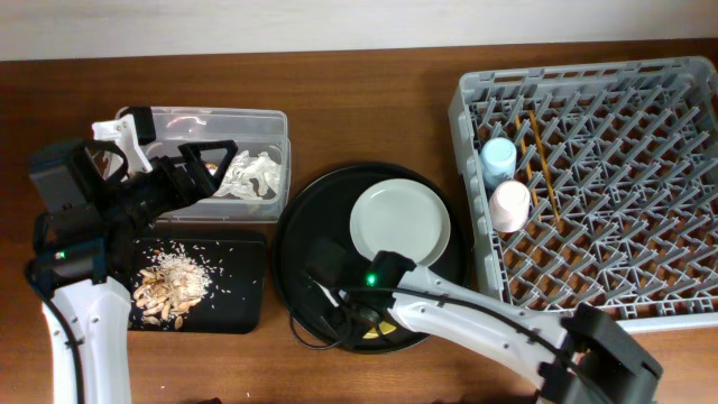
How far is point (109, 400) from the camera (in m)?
0.423
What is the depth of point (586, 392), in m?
0.419
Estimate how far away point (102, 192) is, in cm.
55.1
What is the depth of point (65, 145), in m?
0.534
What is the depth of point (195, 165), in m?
0.596
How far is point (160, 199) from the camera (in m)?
0.607
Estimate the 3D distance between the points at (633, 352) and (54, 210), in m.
0.565
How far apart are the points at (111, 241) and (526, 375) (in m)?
0.415
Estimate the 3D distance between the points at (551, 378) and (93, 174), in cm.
48.7
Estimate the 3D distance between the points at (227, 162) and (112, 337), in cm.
25.6
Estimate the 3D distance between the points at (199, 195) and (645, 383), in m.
0.505
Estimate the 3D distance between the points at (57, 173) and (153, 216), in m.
0.126
